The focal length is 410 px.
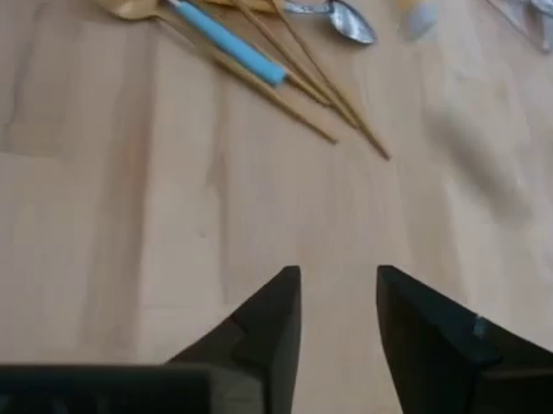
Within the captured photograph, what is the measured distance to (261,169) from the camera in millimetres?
273

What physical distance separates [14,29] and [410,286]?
26.8 cm

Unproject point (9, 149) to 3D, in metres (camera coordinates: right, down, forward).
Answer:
(-0.139, -0.030, 0.220)

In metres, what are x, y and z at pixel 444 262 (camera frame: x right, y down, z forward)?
(0.128, 0.042, 0.303)

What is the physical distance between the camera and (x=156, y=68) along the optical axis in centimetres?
27.1

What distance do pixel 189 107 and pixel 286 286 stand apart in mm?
206

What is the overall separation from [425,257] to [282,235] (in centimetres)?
11.5

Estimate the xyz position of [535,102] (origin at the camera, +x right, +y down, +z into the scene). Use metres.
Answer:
(0.290, -0.117, 0.437)

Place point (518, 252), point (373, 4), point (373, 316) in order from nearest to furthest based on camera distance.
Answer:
point (373, 316), point (518, 252), point (373, 4)

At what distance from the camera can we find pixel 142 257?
225 mm

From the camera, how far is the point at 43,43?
24.9 cm

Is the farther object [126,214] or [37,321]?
[126,214]

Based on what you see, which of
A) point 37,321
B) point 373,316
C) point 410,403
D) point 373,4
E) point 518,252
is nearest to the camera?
point 410,403

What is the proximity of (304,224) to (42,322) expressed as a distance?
154 mm

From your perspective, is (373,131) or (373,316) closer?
(373,316)

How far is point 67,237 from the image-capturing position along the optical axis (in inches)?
8.46

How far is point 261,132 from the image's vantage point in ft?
0.931

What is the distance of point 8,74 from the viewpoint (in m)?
0.234

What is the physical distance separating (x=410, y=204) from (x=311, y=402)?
0.163 metres

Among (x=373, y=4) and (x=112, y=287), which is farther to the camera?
(x=373, y=4)

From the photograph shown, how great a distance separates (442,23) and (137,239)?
38.2 cm

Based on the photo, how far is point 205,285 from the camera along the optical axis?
232 millimetres

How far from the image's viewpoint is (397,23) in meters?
0.389
